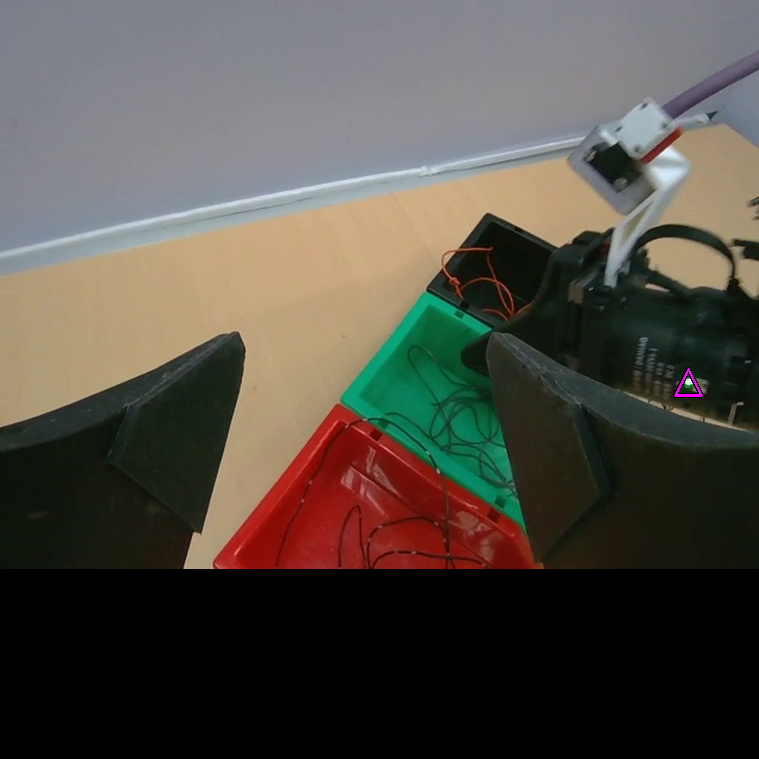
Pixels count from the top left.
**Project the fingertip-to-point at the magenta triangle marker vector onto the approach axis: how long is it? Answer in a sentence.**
Counting only the direction the gripper points, the point at the magenta triangle marker is ahead of the jaw tips by 1.5 cm.

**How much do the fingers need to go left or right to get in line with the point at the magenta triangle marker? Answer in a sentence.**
The left/right displacement of the point at the magenta triangle marker relative to the tool tip is 14.2 cm right.

